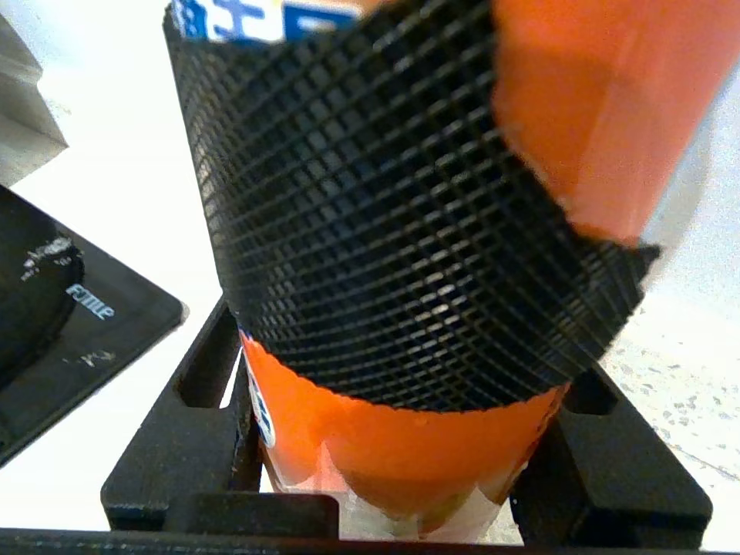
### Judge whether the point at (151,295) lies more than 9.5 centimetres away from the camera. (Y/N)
Y.

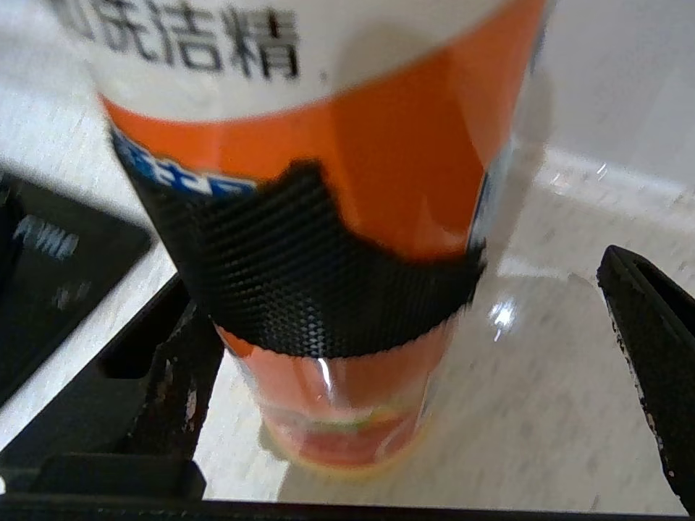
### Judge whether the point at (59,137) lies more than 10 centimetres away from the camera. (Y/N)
Y.

